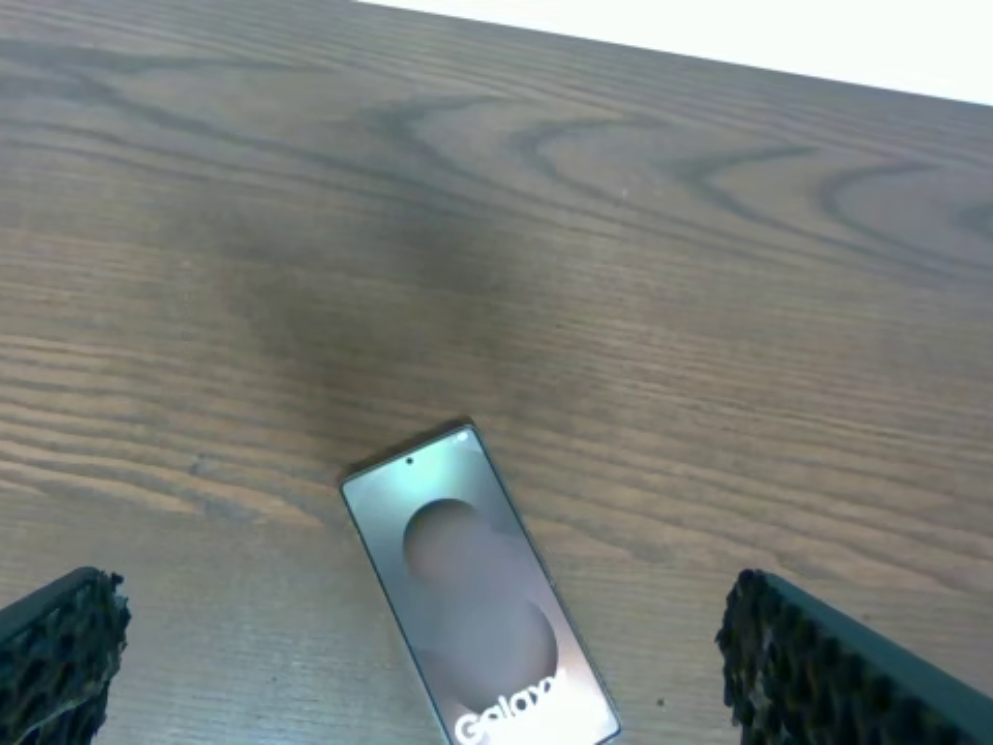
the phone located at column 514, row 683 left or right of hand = right
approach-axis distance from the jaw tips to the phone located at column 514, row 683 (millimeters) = 148
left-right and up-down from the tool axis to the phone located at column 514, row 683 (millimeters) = right 40 / down 197
